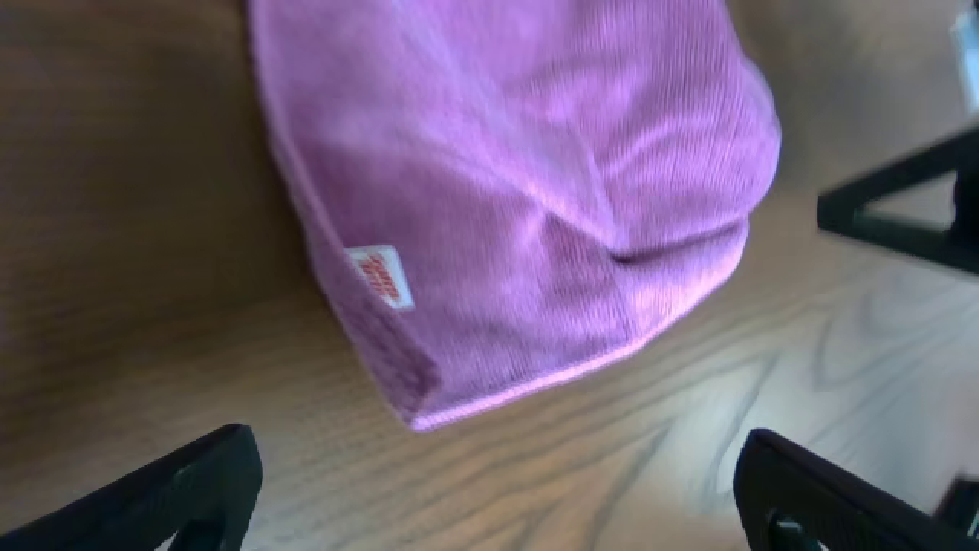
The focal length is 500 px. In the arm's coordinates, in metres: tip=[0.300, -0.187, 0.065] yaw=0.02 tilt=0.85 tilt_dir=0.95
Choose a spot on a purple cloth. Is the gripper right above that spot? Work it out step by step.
Purple cloth: at (531, 140)
Where the gripper would land: (352, 417)
Error right in the image ≈ 0.059 m
Error up in the image ≈ 0.105 m
Image right, in the arm's axes = (cos(yaw), sin(yaw)) = (cos(0.02), sin(0.02)) = (1.000, 0.020)
Image up, in the arm's axes = (-sin(yaw), cos(yaw)) = (-0.020, 1.000)
Move = error right · image right + error up · image up = 0.059 · (1.000, 0.020) + 0.105 · (-0.020, 1.000) = (0.057, 0.106) m
Target = tip + move = (0.300, -0.187) + (0.057, 0.106) = (0.357, -0.081) m
Distance to move = √(0.057² + 0.106²) = 0.120 m
Lined up (within 0.02 m)? 0.120 ≥ 0.02, so no
